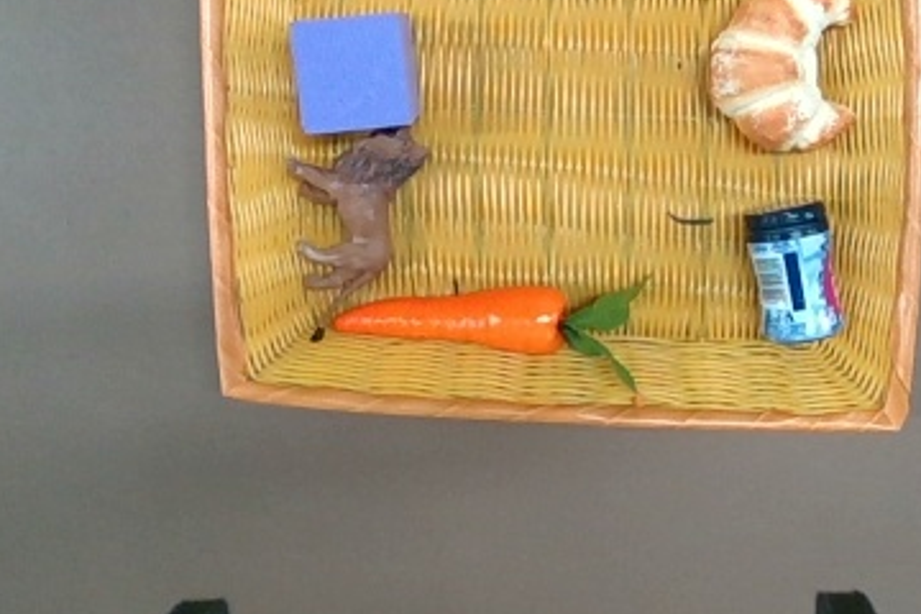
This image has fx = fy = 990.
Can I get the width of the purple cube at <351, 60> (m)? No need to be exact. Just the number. 0.06
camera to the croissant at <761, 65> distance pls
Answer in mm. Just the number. 553
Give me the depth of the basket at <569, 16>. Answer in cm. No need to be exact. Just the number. 60
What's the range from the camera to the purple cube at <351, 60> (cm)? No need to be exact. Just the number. 53
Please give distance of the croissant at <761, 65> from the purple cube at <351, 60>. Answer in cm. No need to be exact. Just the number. 22
